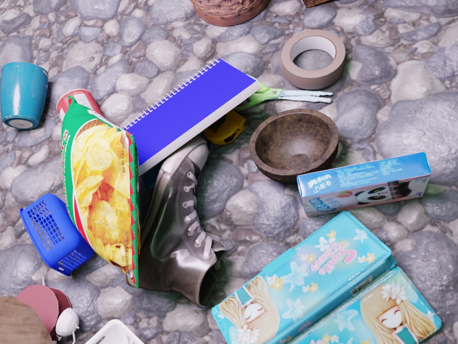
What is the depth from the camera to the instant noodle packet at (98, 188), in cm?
66.4
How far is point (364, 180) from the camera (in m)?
0.609
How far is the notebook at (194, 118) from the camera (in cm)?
74.5
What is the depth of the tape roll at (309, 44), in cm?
74.5
